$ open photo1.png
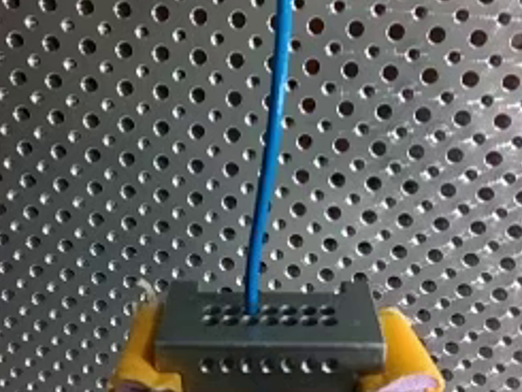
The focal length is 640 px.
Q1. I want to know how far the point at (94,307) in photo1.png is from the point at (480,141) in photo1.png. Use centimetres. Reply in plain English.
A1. The Euclidean distance from the point at (94,307) in photo1.png to the point at (480,141) in photo1.png measures 25.4 centimeters.

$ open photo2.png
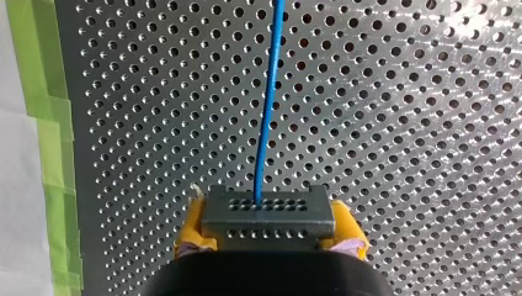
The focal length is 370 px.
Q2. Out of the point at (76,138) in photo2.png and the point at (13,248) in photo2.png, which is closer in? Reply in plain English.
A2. The point at (76,138) in photo2.png and the point at (13,248) in photo2.png differ in depth, and the closer of them is the point at (76,138) in photo2.png.

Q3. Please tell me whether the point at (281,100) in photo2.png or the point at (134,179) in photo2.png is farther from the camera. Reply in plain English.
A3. Comparing the point at (281,100) in photo2.png with the point at (134,179) in photo2.png, the object at greater depth is the point at (134,179) in photo2.png.

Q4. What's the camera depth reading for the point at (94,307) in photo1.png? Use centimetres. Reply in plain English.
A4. From where the picture was taken, the point at (94,307) in photo1.png is about 40.9 centimeters away.

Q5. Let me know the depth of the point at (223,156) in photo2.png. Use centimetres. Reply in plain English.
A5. The distance between the lens and the point at (223,156) in photo2.png is 38.8 centimeters.

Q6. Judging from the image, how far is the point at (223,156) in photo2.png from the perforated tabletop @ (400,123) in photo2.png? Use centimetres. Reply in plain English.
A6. Measured point to point, the point at (223,156) in photo2.png and the perforated tabletop @ (400,123) in photo2.png are 17.8 centimeters apart.

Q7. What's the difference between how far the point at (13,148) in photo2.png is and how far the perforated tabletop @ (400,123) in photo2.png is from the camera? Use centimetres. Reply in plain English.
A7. The depth gap between the perforated tabletop @ (400,123) in photo2.png and the farther point at (13,148) in photo2.png is 7.0 centimeters.

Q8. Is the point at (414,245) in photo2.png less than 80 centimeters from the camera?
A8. Yes.

